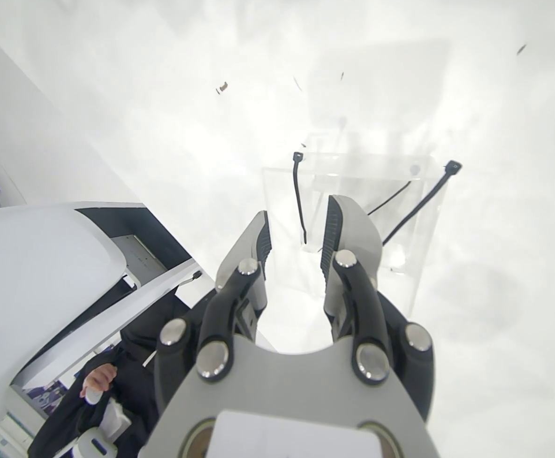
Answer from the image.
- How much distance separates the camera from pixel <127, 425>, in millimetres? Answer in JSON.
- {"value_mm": 976}
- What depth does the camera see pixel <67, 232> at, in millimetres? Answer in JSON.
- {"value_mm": 313}
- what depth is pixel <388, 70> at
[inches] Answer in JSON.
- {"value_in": 3.9}
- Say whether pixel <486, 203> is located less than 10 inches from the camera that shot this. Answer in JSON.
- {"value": true}
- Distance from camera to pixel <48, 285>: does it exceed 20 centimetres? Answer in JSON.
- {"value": true}
